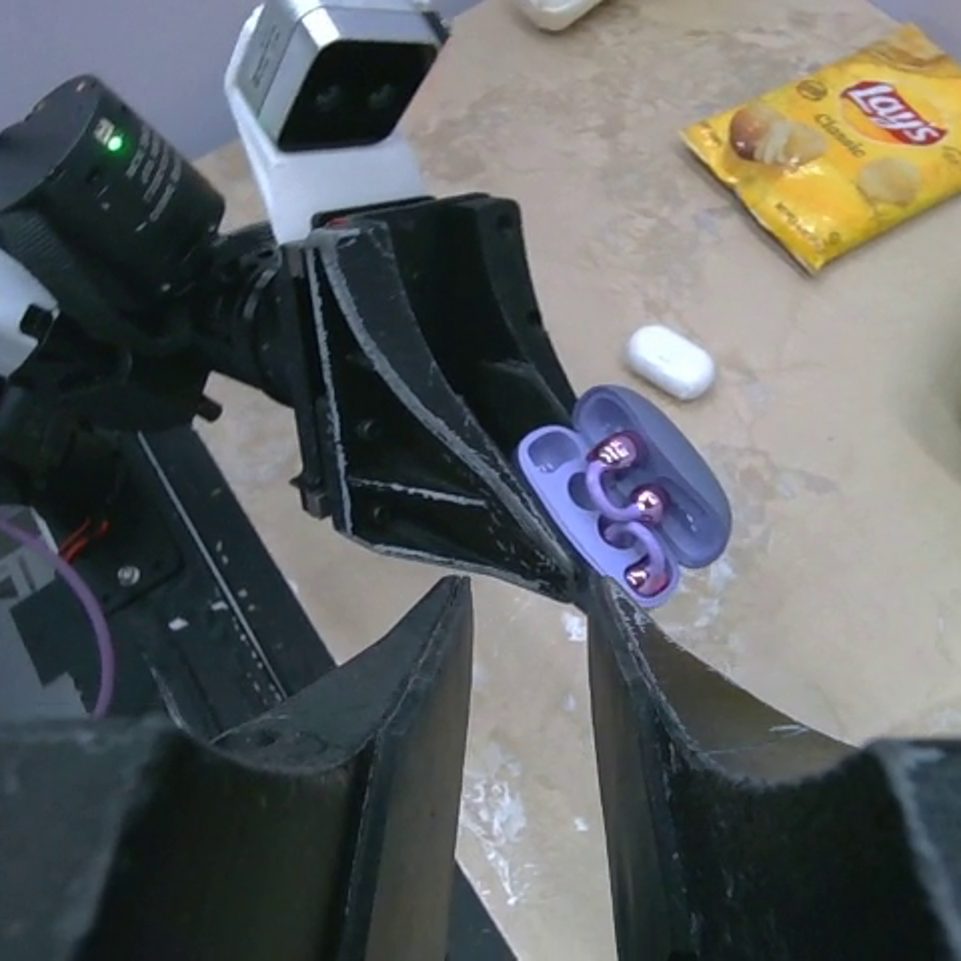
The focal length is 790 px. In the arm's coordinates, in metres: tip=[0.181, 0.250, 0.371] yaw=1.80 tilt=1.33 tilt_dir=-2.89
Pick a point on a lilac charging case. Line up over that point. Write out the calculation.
Lilac charging case: pixel (551, 455)
Spot straight below the gripper: (584, 780)
Gap right in the image ≈ 0.000 m
Gap up in the image ≈ 0.064 m
Image right, in the arm's axes = (cos(yaw), sin(yaw)) = (cos(1.80), sin(1.80)) = (-0.227, 0.974)
Image up, in the arm's axes = (-sin(yaw), cos(yaw)) = (-0.974, -0.227)
Move = gap right * image right + gap up * image up = 0.000 * (-0.227, 0.974) + 0.064 * (-0.974, -0.227) = (-0.062, -0.015) m
New position = tip + move = (0.181, 0.250) + (-0.062, -0.015) = (0.119, 0.235) m
Distance to move = sqrt((-0.062)^2 + (-0.015)^2) = 0.064 m
Lined up before the move (within 0.02 m)? 0.064 >= 0.02, so no
